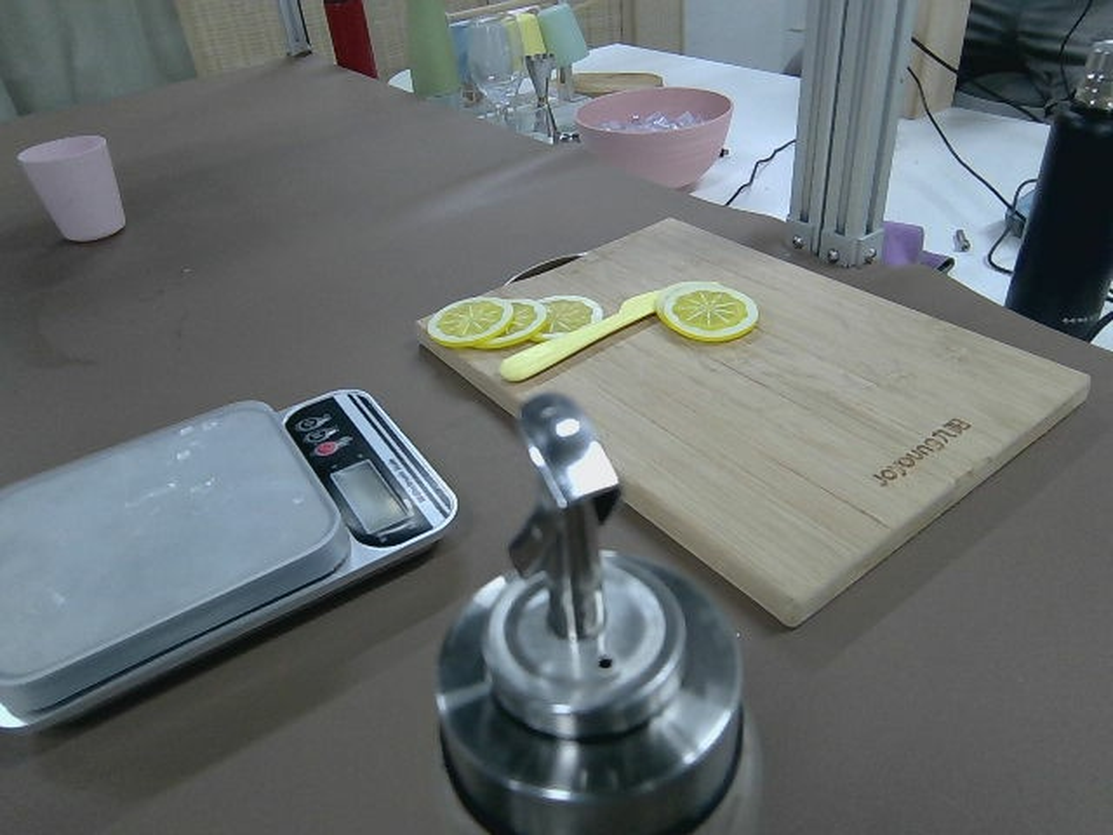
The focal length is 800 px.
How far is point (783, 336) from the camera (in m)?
0.485
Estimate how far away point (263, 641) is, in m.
0.351
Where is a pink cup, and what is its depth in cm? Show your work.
Position in the image: (72, 174)
Edges: (59, 139), (84, 240)
Span in the image = √((84 − 59)² + (240 − 139)²) = 104 px
True span ≈ 10.2 cm
Depth = focal length × true span / span in the image = 800 × 10.2 / 104 = 78.5 cm
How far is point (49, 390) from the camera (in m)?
0.547
